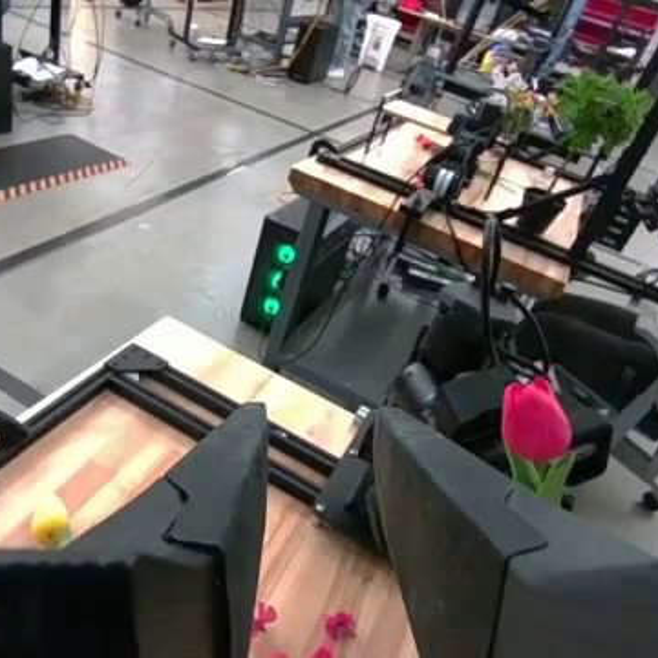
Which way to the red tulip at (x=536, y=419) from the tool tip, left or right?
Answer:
Right.
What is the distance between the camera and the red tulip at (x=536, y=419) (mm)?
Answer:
Roughly 320 mm.
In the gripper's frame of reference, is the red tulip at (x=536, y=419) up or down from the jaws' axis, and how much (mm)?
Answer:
98 mm down.
